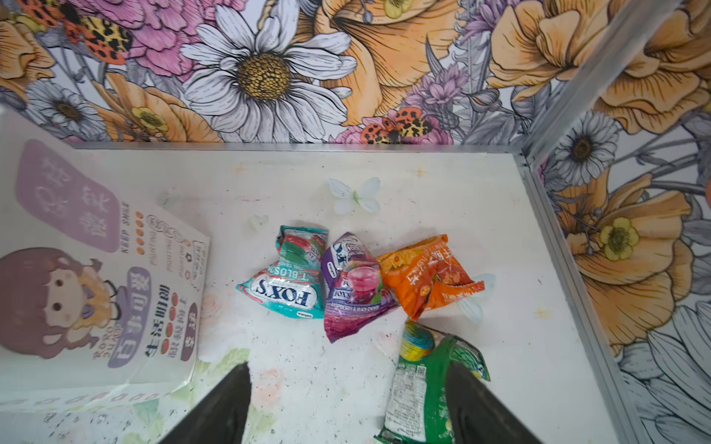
If a vertical line through the gripper splits the frame and I delete the piece lacking the orange packet at [428, 279], is it the right or left piece that gets deleted?
a) left
b) right
a)
Sliding a ruler held flat across the picture from its top edge downward, which of the green packet at [418, 421] or the orange packet at [428, 279] does the ruler reach first?
a) the orange packet
b) the green packet
a)
Treated as a south-up map, would the green packet at [418, 421] lie to the south of the purple packet at [361, 299]?
a) no
b) yes
a)
If the green packet at [418, 421] were pushed farther away from the gripper in the camera view, which side of the gripper would it end up on, left or right?
a) left
b) right
b)
